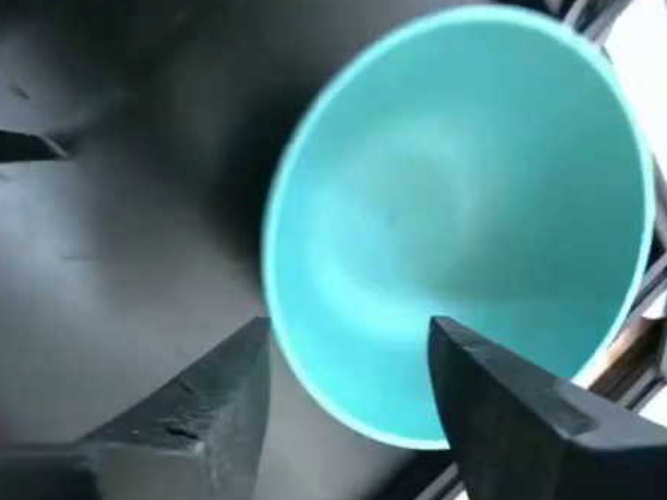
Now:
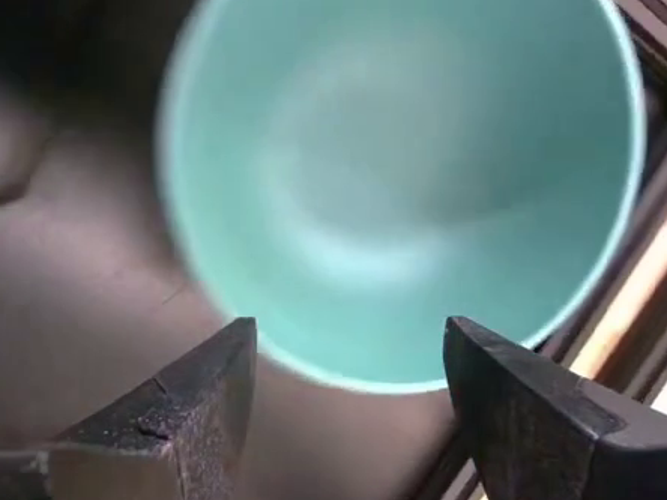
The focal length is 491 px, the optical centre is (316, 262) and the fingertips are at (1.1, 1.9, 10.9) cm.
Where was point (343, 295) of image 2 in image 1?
[353, 335]
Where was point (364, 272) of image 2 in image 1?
[371, 318]
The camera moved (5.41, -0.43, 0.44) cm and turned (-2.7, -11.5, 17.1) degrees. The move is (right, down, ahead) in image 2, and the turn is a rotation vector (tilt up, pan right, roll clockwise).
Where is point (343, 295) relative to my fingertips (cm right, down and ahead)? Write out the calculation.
Same point in image 1: (353, 335)
Lens distortion: small
Without the rotation = (353, 335) rotated by (2.7, 11.5, -17.1) degrees = (471, 285)
Shift in x = 471 - 343 = 128 px
Pixels from centre = 471 - 316 = 155 px
Depth = (focal length * move right - pixels from centre * move ahead) / shift = (491 * 5.41 - 155 * 0.44) / 128 = (2656.31 - 68.2) / 128 = 2588.11 / 128 = 20.2 cm
Right of the camera = (x - centre x) * depth / focal length = (343 - 316) * 20.2 / 491 = 1.1 cm
Down from the camera = (y - centre y) * depth / focal length = (295 - 262) * 20.2 / 491 = 1.4 cm
From the fingertips = (right, down, depth) - fingertips = (1.1, 1.4, 20.2) - (1.1, 1.9, 10.9) = (0.0, -0.5, 9.3) cm
Between the fingers? no
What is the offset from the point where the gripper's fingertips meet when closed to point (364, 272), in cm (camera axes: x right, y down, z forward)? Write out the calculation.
Same point in image 1: (371, 318)
Lens distortion: small
Without the rotation = (371, 318) rotated by (2.7, 11.5, -17.1) degrees = (484, 263)
Shift in x = 484 - 364 = 120 px
Pixels from centre = 484 - 316 = 168 px
Depth = (focal length * move right - pixels from centre * move ahead) / shift = (491 * 5.41 - 168 * 0.44) / 120 = (2656.31 - 73.92) / 120 = 2582.39 / 120 = 21.5 cm
Right of the camera = (x - centre x) * depth / focal length = (364 - 316) * 21.5 / 491 = 2.1 cm
Down from the camera = (y - centre y) * depth / focal length = (272 - 262) * 21.5 / 491 = 0.4 cm
From the fingertips = (right, down, depth) - fingertips = (2.1, 0.4, 21.5) - (1.1, 1.9, 10.9) = (1.0, -1.5, 10.6) cm
Between the fingers? no
